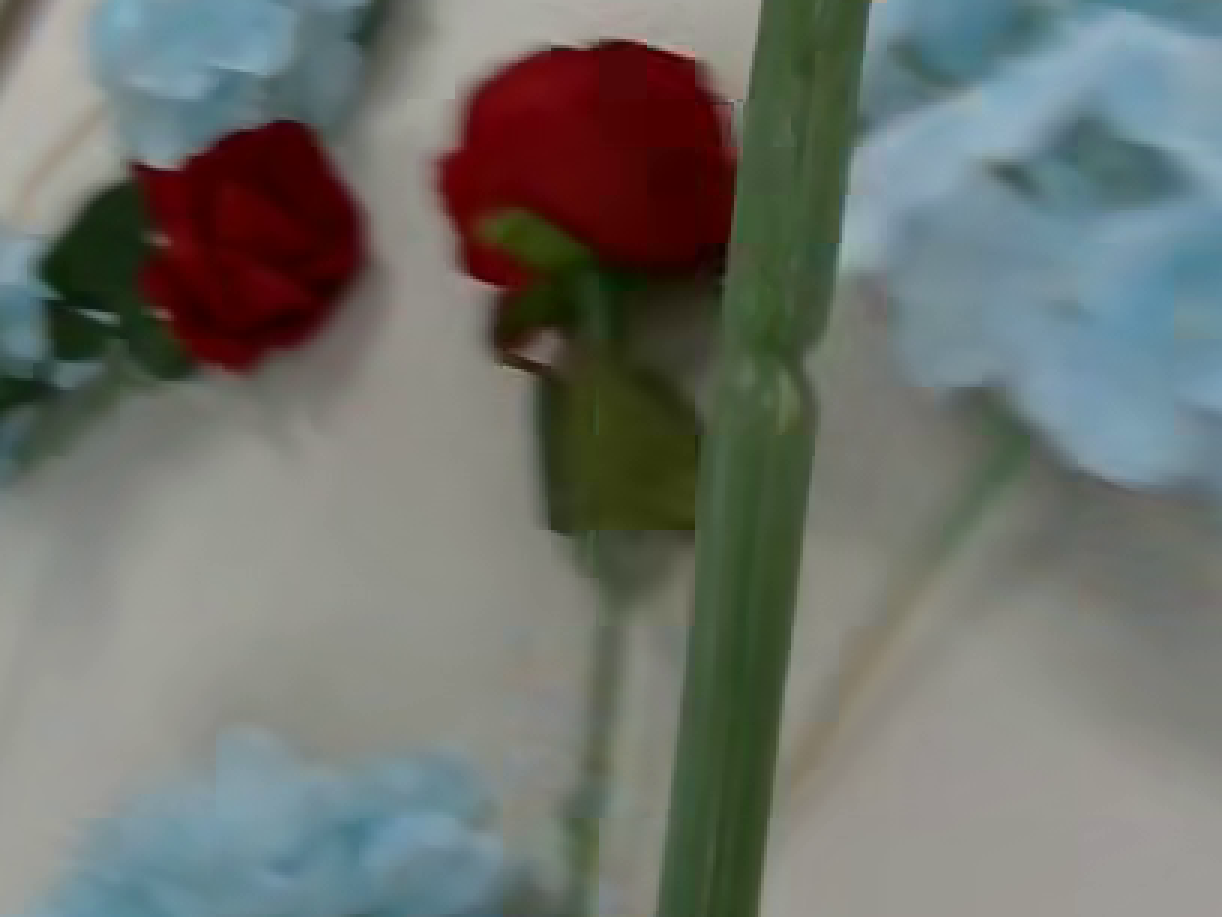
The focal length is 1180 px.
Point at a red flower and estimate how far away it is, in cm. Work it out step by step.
Position in the image: (250, 244)
Edge pixels: (146, 286), (355, 205)
Span in pixels = √((355 − 146)² + (286 − 205)²) = 224 px
Actual span ≈ 7.8 cm
Distance from the camera = focal length × actual span ÷ span in pixels = 1180 × 7.8 ÷ 224 = 41.1 cm
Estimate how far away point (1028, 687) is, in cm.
25.5
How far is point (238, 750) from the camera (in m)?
0.333
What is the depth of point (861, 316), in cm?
30.7
